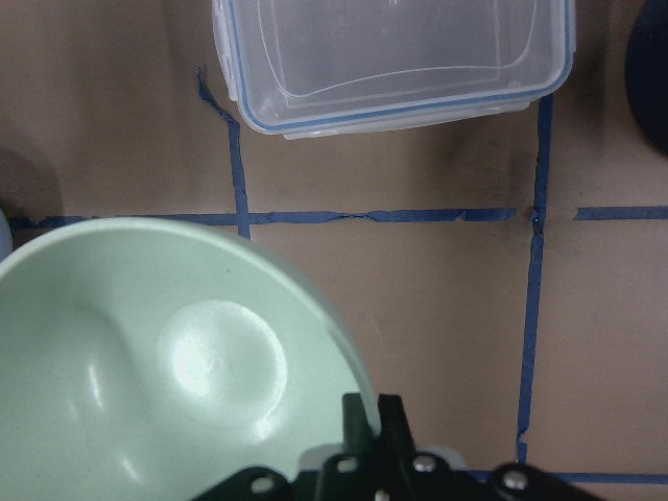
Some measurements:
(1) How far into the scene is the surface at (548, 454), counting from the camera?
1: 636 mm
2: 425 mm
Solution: 2
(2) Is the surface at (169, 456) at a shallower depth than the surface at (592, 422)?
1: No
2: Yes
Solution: 2
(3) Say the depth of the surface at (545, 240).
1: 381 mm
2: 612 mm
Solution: 1
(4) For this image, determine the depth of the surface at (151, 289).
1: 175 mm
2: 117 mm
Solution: 1
